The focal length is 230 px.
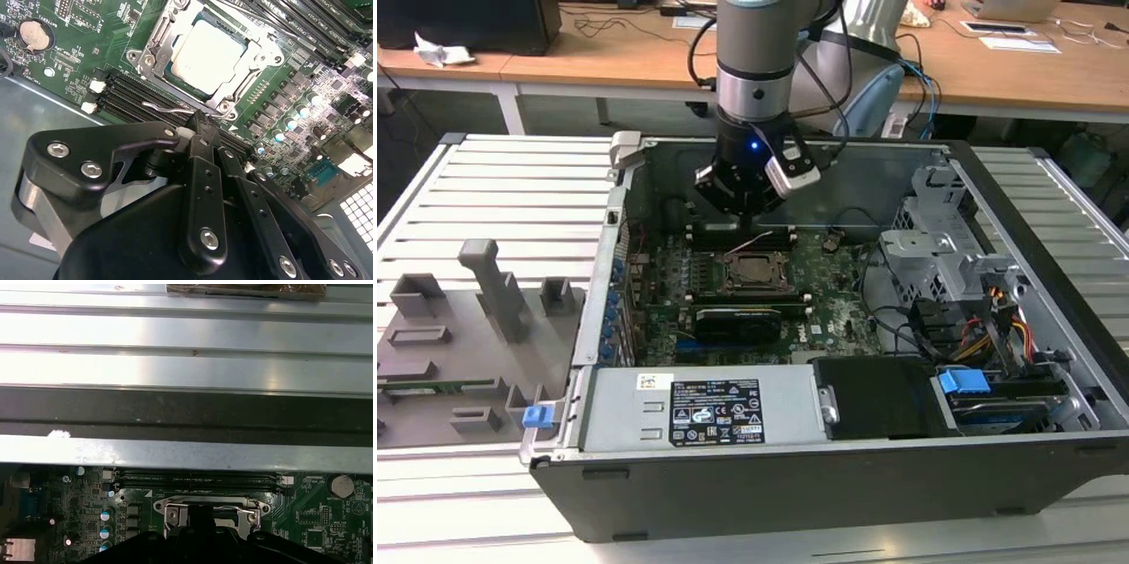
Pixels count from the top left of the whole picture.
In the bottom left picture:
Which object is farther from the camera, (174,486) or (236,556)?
(174,486)

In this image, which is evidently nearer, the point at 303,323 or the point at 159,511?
the point at 159,511

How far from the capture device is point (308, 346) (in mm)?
235

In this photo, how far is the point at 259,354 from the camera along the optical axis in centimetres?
23.6

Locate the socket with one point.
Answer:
(213, 509)

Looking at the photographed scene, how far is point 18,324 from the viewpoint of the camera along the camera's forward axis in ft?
0.752

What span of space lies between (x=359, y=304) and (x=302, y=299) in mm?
61

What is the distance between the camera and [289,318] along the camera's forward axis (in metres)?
0.236

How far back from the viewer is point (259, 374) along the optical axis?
0.768 ft

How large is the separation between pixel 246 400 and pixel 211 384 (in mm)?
182

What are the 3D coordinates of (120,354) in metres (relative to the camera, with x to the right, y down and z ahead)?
(-0.065, -0.074, 0.233)

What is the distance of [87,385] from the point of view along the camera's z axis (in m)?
0.231

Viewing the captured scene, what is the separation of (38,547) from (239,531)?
0.161 meters

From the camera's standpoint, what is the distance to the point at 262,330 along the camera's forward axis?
9.27 inches

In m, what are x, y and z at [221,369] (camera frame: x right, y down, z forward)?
(0.037, -0.057, 0.234)

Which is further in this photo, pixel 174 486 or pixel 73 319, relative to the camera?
pixel 73 319

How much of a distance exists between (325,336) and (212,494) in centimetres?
19.7

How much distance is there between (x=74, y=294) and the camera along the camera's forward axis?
232 millimetres
